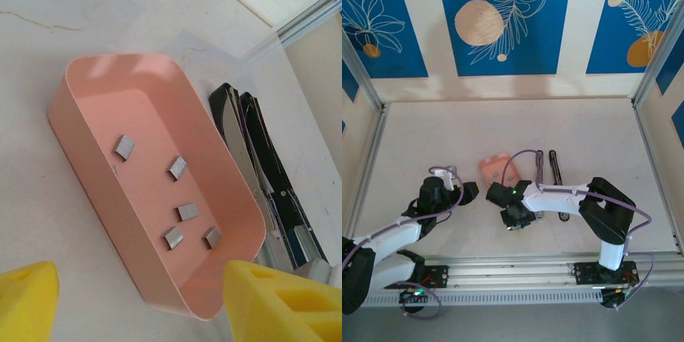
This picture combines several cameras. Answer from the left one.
Operator: Quick one: lateral offset from the jaws to the pink tray at column 94, row 185?
Options: 3 cm to the right | 3 cm to the left
Robot: 3 cm to the left
Operator: Report the distance the pink tray at column 94, row 185 lies ahead of the fingertips along the gripper's heading.
Options: 9 cm | 18 cm
Robot: 9 cm
